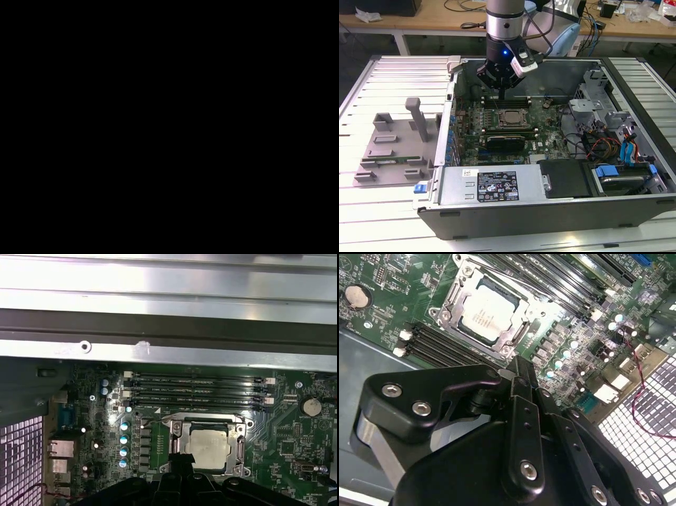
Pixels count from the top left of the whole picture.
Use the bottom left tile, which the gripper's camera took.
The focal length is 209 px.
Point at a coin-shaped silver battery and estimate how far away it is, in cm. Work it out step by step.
Location: (310, 406)
Endpoints: (302, 412), (321, 402)
Span in pixels = sqrt((321 - 302)^2 + (412 - 402)^2) = 21 px
True span ≈ 2.2 cm
Depth = focal length * true span / span in pixels = 209 * 2.2 / 21 = 21.9 cm
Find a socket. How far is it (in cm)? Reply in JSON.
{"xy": [208, 445], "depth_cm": 23.0}
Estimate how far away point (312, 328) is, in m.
0.08
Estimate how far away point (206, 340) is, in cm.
8.3
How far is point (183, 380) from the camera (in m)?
0.23
